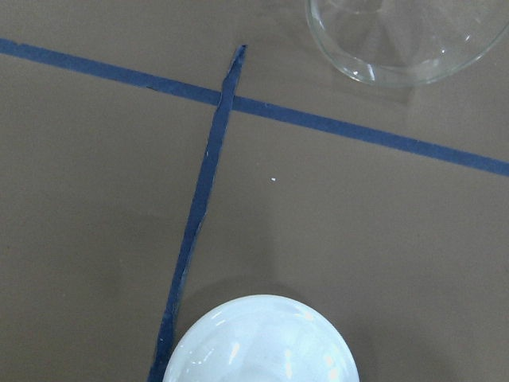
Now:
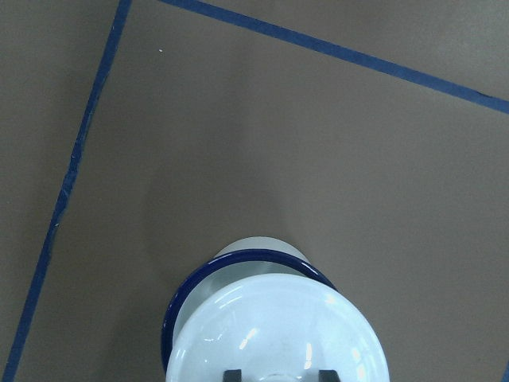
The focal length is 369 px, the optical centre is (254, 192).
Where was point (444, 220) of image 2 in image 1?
out of view
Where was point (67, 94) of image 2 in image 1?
[143, 247]
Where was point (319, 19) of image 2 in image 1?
[457, 127]
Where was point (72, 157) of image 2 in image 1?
[158, 338]
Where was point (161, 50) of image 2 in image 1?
[273, 179]
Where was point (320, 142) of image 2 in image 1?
[485, 277]
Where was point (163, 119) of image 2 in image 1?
[283, 269]
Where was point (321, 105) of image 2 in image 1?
[478, 230]
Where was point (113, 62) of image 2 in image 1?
[206, 198]
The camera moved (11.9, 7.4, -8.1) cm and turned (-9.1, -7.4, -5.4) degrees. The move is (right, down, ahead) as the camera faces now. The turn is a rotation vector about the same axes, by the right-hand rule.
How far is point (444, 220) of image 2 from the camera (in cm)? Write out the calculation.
Same point in image 1: out of view, so can't triangulate
Depth by eye ~ 30.1 cm
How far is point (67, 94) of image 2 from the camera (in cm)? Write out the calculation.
Same point in image 1: (143, 247)
Lens distortion: small
Corrected for the turn = (143, 247) rotated by (9.1, 7.4, 5.4) degrees = (192, 179)
Parallax in x = 192 - 67 = 125 px
Pixels from centre = 192 - 254 = -62 px
Depth = (focal length * move right - pixels from centre * move ahead) / parallax = (369 * 11.9 - (-62) * (-8.1)) / 125 = (4391.1 - 502.2) / 125 = 3888.9 / 125 = 31.1 cm
